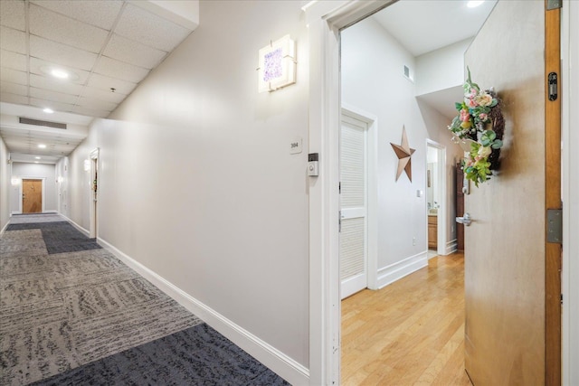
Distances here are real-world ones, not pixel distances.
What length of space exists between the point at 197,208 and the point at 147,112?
1974 millimetres

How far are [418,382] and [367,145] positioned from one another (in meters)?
2.44

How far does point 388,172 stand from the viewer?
358cm

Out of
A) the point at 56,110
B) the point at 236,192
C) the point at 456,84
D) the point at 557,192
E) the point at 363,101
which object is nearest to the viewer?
the point at 557,192

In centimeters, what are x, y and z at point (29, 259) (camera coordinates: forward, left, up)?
(472, 460, -118)

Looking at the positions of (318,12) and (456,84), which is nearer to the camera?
(318,12)

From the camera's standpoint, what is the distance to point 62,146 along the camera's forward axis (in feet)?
30.8

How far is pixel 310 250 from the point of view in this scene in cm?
155

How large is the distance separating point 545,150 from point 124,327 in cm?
306

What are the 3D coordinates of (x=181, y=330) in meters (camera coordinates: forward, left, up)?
(2.30, 0.93, -1.19)

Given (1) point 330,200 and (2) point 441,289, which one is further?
(2) point 441,289

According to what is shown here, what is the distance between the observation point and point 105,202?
18.5 feet

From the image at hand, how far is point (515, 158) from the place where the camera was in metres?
1.23

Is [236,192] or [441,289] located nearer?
[236,192]

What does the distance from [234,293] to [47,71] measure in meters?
3.96

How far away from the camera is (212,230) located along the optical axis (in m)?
2.40

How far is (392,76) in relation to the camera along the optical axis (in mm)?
3707

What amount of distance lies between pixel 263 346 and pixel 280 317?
28 centimetres

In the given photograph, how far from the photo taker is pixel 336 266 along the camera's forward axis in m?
1.52

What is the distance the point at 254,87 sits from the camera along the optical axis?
198 cm

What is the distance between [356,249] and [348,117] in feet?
5.10

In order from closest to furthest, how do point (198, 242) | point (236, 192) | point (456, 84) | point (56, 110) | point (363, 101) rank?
point (236, 192)
point (198, 242)
point (363, 101)
point (456, 84)
point (56, 110)

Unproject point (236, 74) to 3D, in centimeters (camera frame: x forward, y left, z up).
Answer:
(214, 42, 95)
